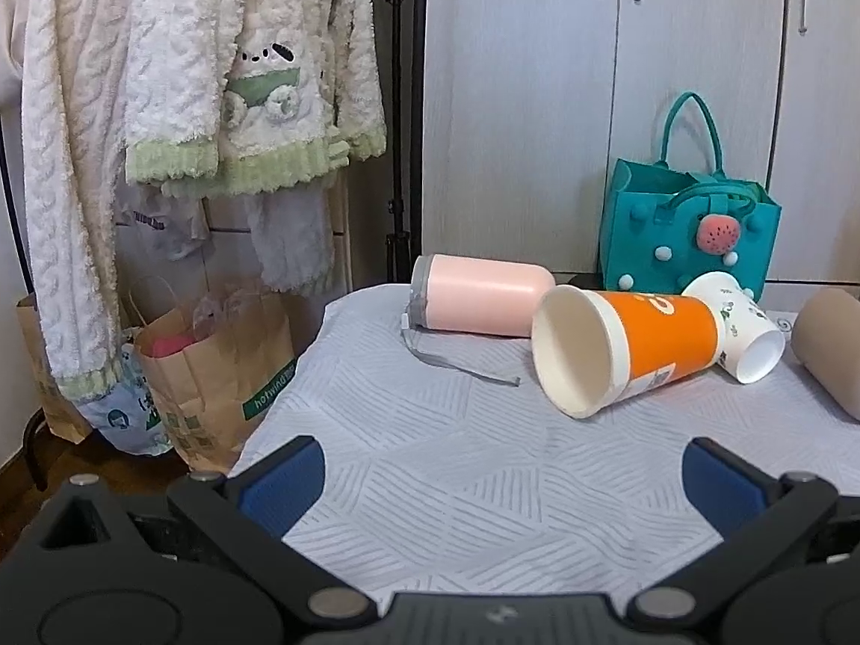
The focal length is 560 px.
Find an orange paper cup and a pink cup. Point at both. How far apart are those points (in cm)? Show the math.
Orange paper cup: at (601, 347), depth ≈ 35.5 cm
Pink cup: at (476, 297), depth ≈ 45.4 cm
Offset across the image ≈ 9.1 cm
Depth offset = 45.4 - 35.5 = 9.9 cm
Straight-line distance = √(offset across the image² + depth offset²) = √(9.1² + 9.9²) = 13.4 cm
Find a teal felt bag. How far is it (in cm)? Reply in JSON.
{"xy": [671, 229], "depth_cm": 88.3}
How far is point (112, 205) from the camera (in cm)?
73.5
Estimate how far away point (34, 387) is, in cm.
105.7
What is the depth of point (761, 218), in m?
0.87
